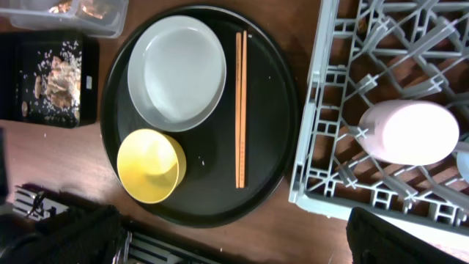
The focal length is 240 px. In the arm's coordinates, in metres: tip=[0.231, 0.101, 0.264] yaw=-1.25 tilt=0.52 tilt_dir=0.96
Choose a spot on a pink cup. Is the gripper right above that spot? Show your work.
Pink cup: at (410, 132)
Where the gripper would land: (291, 152)
Offset right in the picture ≈ 0.113 m
Offset up in the picture ≈ 0.033 m
Picture right, in the arm's axes = (cos(yaw), sin(yaw)) = (cos(-1.25), sin(-1.25)) = (0.315, -0.949)
Picture up, in the arm's axes = (-sin(yaw), cos(yaw)) = (0.949, 0.315)
Move = offset right × picture right + offset up × picture up = 0.113 × (0.315, -0.949) + 0.033 × (0.949, 0.315) = (0.067, -0.097) m
New position = tip + move = (0.231, 0.101) + (0.067, -0.097) = (0.298, 0.004) m
Distance to move = √(0.067² + (-0.097)²) = 0.118 m
Lined up (within 0.02 m)? 0.118 ≥ 0.02, so no
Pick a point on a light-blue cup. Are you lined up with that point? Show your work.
Light-blue cup: at (463, 165)
Where the gripper would land: (291, 152)
Offset right in the picture ≈ 0.189 m
Offset up in the picture ≈ -0.005 m
Picture right, in the arm's axes = (cos(yaw), sin(yaw)) = (cos(-1.25), sin(-1.25)) = (0.315, -0.949)
Picture up, in the arm's axes = (-sin(yaw), cos(yaw)) = (0.949, 0.315)
Move = offset right × picture right + offset up × picture up = 0.189 × (0.315, -0.949) + (-0.005) × (0.949, 0.315) = (0.055, -0.181) m
New position = tip + move = (0.231, 0.101) + (0.055, -0.181) = (0.286, -0.080) m
Distance to move = √(0.055² + (-0.181)²) = 0.189 m
Lined up (within 0.02 m)? 0.189 ≥ 0.02, so no
